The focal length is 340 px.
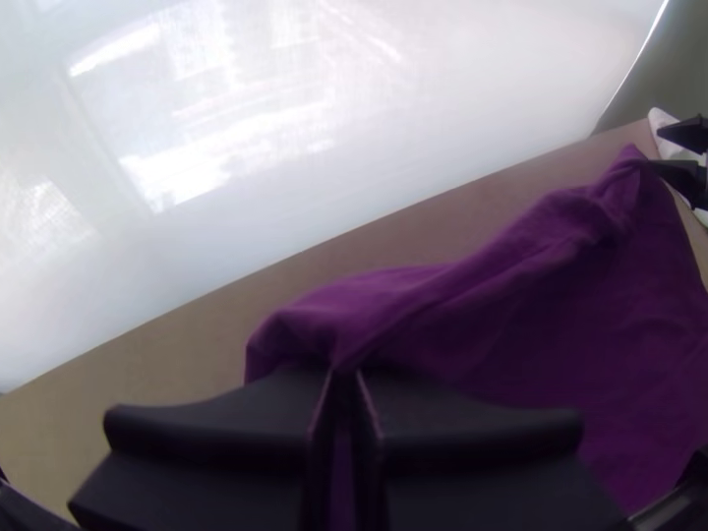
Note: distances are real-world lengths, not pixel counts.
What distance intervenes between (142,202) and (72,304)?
0.27m

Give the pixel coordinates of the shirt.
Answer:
(582,324)

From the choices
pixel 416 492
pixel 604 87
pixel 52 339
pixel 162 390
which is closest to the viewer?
pixel 416 492

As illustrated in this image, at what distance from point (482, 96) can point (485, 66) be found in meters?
0.07

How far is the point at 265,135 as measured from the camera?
0.43 metres

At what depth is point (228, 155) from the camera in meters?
0.43

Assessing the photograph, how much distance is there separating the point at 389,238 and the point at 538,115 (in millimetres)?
684

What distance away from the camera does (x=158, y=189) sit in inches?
15.93

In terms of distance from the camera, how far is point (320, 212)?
64.0 cm

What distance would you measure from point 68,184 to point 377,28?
1.448ft

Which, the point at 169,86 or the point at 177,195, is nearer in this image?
the point at 169,86

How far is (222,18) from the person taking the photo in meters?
0.26

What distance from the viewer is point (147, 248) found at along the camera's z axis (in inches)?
18.80

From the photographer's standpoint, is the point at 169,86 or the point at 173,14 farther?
the point at 169,86

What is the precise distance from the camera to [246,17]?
0.28 m

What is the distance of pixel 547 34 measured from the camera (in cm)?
46.3

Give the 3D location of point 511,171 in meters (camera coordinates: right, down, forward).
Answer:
(0.167, -0.099, 0.322)

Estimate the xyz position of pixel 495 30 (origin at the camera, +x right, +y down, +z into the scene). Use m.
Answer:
(0.239, -0.391, 0.431)
